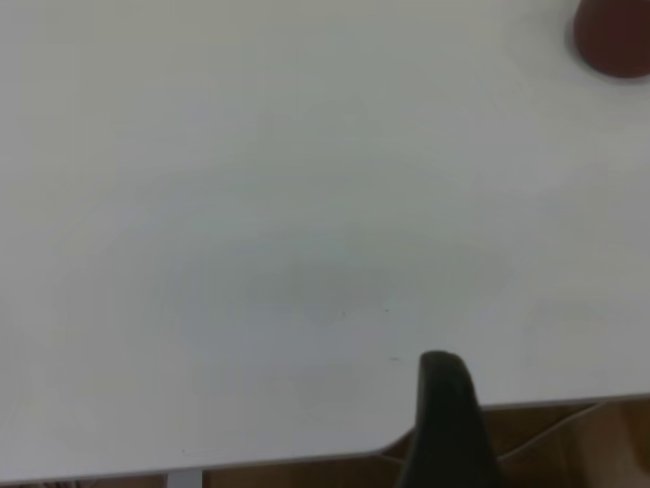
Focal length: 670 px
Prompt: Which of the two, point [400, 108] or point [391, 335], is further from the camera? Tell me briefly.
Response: Probably point [400, 108].

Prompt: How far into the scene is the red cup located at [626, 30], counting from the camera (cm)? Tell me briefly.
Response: Looks like 48.8 cm.

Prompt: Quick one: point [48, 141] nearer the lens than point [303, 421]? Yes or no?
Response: No

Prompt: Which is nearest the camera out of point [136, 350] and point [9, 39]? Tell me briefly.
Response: Closer: point [136, 350]

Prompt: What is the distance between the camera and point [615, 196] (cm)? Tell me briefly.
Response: The depth is 50.9 cm.

